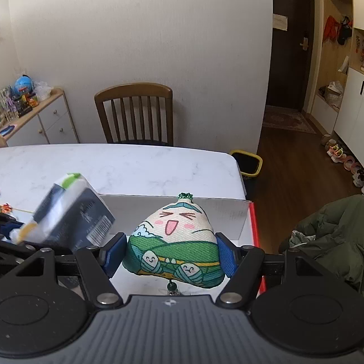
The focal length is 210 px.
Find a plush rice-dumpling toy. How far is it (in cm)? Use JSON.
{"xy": [176, 238], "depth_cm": 12.4}
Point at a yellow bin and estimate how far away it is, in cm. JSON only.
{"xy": [248, 165], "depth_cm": 129.1}
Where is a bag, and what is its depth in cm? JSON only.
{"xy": [74, 221], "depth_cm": 16.8}
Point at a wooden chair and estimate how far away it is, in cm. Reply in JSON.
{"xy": [135, 114], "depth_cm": 118.1}
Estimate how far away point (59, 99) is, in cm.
113.4
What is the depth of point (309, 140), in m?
1.945
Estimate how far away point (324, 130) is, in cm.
197.2
